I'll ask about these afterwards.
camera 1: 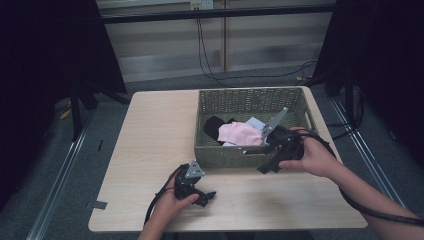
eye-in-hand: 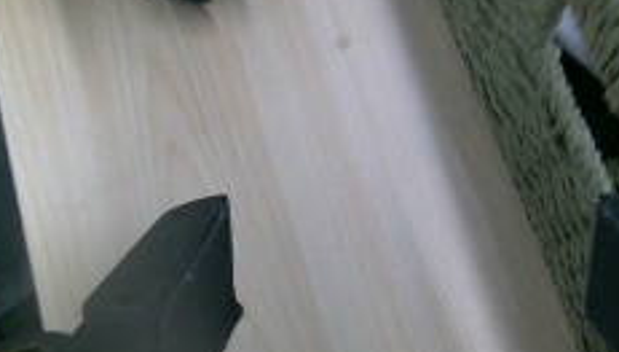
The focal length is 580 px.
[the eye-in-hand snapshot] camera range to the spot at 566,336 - 199 millimetres
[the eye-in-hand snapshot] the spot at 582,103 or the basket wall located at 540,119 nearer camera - the basket wall located at 540,119
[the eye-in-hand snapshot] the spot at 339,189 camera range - 229 millimetres
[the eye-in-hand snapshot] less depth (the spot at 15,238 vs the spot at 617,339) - the spot at 617,339
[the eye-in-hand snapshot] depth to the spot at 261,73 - 247 millimetres
